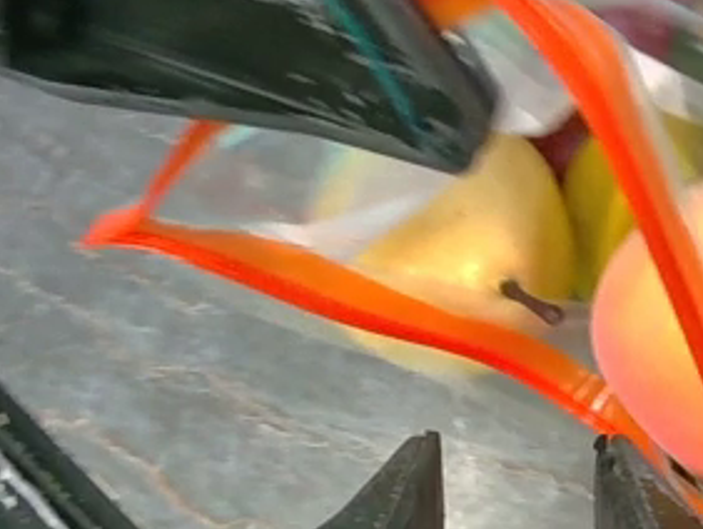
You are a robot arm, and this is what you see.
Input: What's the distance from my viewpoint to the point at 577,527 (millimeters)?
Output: Looks like 314 millimeters.
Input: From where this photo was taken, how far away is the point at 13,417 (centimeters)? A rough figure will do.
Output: About 42 centimeters from the camera.
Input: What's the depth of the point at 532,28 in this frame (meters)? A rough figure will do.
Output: 0.15 meters, roughly.
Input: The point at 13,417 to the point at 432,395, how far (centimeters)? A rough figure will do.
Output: The distance is about 18 centimeters.
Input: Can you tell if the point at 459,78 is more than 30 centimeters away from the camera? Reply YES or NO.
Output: NO
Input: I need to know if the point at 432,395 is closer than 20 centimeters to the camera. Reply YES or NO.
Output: NO
